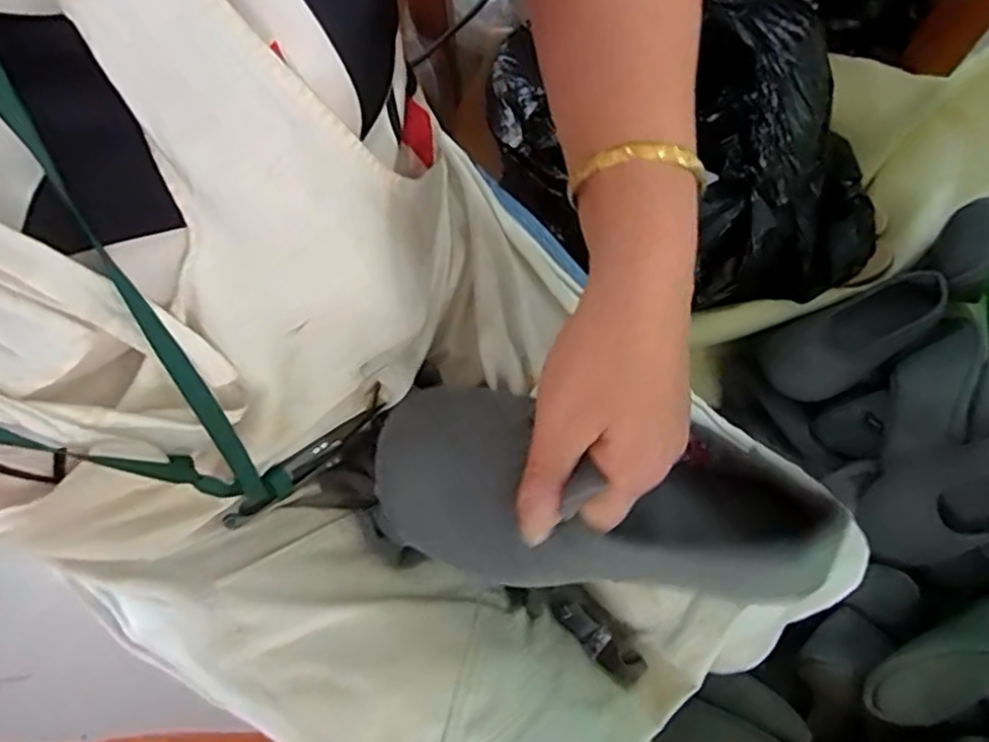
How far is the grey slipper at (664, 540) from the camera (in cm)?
32.3
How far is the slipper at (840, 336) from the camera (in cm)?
78.8
